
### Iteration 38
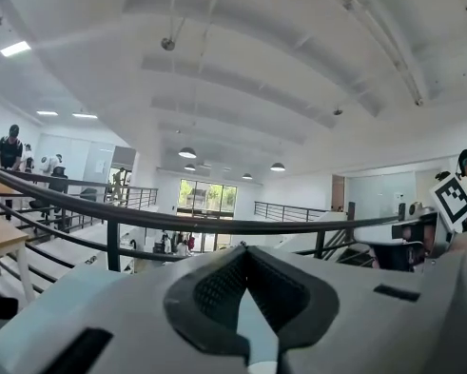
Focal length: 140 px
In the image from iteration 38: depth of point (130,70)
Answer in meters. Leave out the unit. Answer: 2.42
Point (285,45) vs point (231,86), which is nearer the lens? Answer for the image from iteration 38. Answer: point (285,45)

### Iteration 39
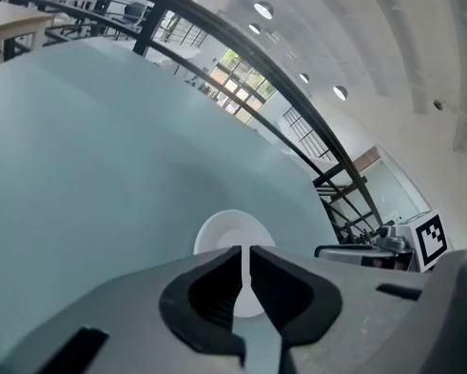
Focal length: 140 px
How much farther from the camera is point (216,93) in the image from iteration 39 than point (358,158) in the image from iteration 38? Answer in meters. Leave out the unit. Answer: 3.70
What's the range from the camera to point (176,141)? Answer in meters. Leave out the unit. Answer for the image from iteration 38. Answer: 6.39
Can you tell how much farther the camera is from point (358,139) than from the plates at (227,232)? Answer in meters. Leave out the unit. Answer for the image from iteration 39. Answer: 3.40
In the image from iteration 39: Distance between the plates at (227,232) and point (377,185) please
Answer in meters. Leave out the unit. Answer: 6.58
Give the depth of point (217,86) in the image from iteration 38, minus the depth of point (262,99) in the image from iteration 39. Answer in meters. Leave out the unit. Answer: -3.93
